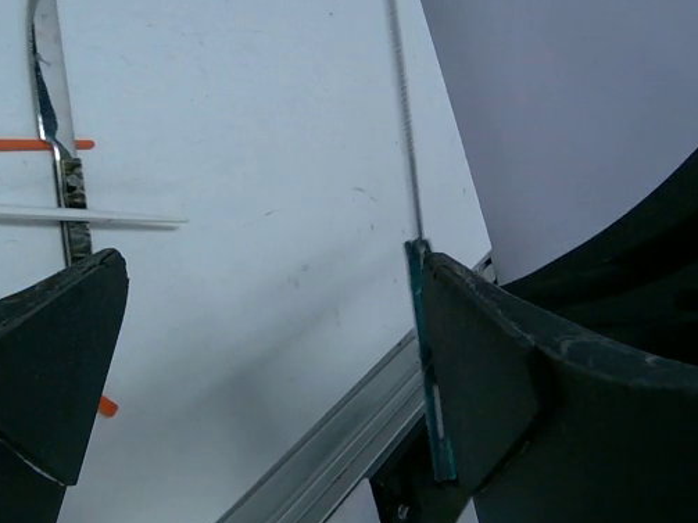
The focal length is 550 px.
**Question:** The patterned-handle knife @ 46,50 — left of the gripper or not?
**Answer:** yes

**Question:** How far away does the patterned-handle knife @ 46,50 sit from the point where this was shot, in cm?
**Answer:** I'd say 29.1 centimeters.

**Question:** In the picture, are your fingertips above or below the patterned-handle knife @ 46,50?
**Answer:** The fingertips appear below the patterned-handle knife @ 46,50 in the picture.

